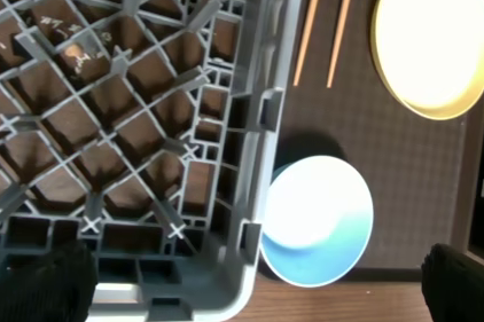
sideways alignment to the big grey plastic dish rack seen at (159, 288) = Left 0.071 m
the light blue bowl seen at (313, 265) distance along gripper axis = 0.195 m
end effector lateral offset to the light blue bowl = Right 0.053 m
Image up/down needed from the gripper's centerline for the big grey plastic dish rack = Down
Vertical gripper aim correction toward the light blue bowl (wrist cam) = Down
